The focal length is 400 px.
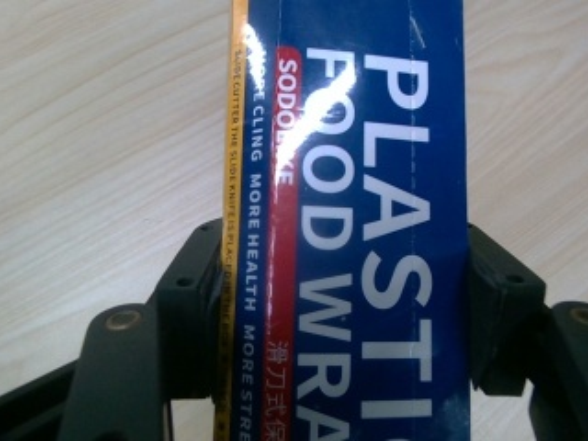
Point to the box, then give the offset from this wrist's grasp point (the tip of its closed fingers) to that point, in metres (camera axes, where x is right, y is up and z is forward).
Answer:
(355, 228), offset (0.003, 0.006, -0.034)

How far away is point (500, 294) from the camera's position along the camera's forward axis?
69 millimetres

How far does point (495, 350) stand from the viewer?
0.237 feet

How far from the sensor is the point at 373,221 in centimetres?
8.0

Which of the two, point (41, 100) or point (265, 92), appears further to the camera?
point (41, 100)

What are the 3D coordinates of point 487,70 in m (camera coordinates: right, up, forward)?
(0.125, 0.097, 0.256)

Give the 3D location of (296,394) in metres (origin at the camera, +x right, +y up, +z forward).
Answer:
(0.001, -0.033, 0.075)

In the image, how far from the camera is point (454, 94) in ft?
0.275

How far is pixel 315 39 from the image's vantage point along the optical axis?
0.082 meters

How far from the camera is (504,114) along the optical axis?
0.252m

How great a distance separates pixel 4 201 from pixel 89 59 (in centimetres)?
9.1

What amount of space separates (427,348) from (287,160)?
46 millimetres

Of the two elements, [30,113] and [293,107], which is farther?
[30,113]

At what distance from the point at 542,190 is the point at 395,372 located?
224mm

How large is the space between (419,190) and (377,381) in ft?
0.127

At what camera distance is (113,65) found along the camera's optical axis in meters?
0.227

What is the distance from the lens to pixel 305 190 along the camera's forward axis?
79mm

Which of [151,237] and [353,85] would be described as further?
[151,237]
